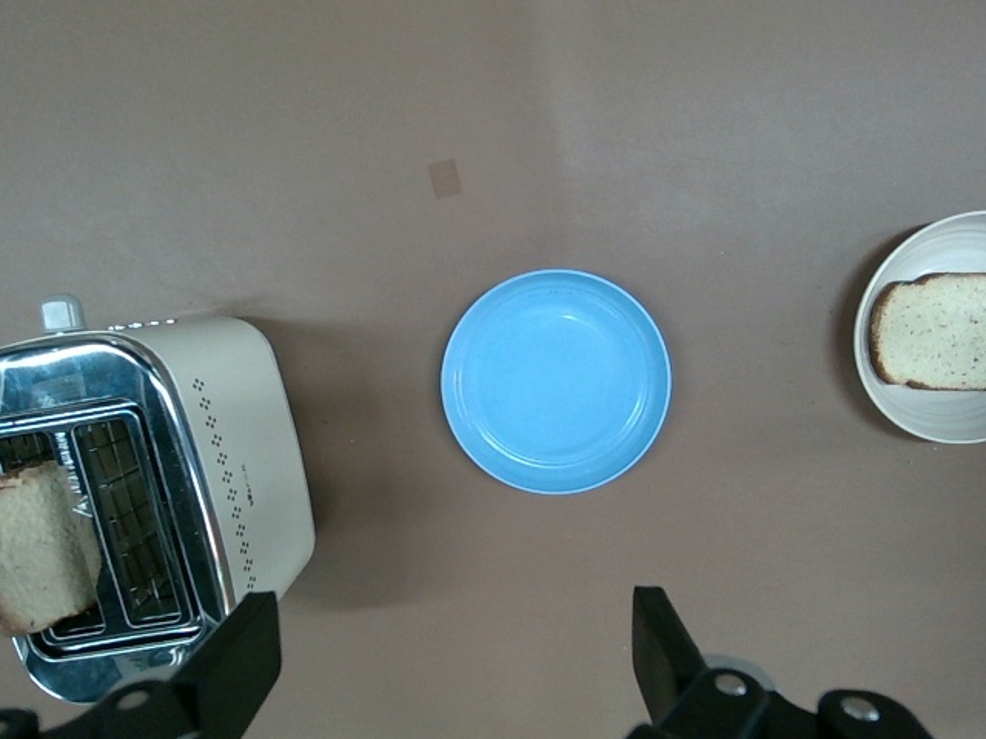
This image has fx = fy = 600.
Q: The toaster @ 165,422 gets reached by a sideways scan starting at the image centre if the scan goes which way, right or left?
A: Left.
Q: Someone behind the camera is looking at the slice @ 929,319. Which way should they turn their head to see the toaster @ 165,422, right or left?
A: Left.
Q: Which image direction, right or left, takes a centred tool toward the slice @ 929,319?
A: Right.
